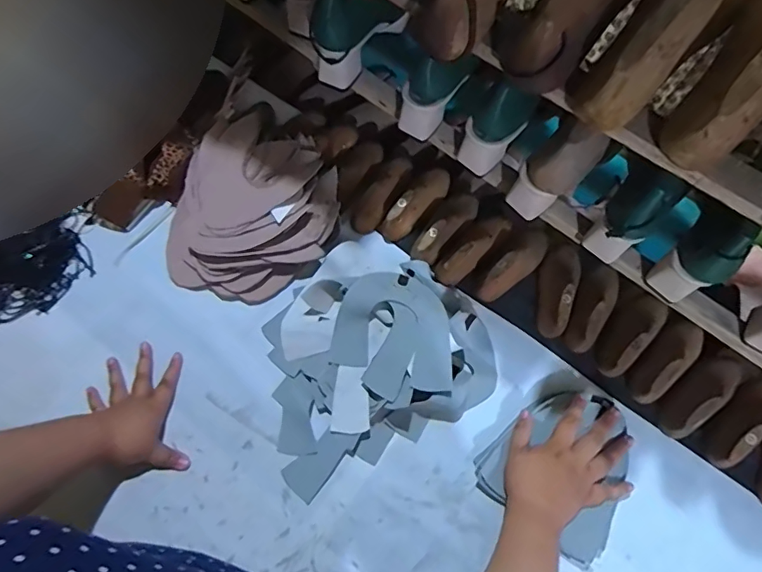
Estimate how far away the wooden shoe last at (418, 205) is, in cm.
71.5
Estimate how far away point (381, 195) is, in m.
0.703
